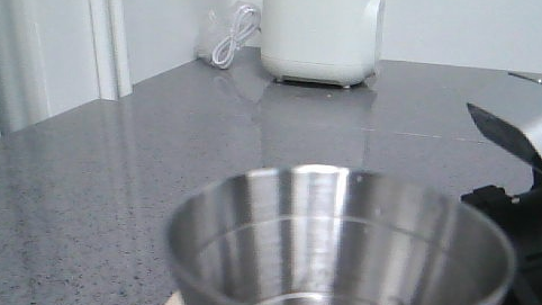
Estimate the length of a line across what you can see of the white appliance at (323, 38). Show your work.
True span ≈ 20.6 cm
Edges: (261, 38), (380, 38)
Span in pixels = 380 − 261 = 119 px
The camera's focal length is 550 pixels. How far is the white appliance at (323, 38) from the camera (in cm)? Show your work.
Depth = focal length × true span ÷ span in pixels = 550 × 20.6 ÷ 119 = 95.2 cm
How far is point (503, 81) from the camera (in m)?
0.23
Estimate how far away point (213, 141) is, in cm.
66.7
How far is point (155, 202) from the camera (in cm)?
50.3
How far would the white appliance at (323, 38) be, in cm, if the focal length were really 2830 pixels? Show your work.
Depth = focal length × true span ÷ span in pixels = 2830 × 20.6 ÷ 119 = 489.9 cm
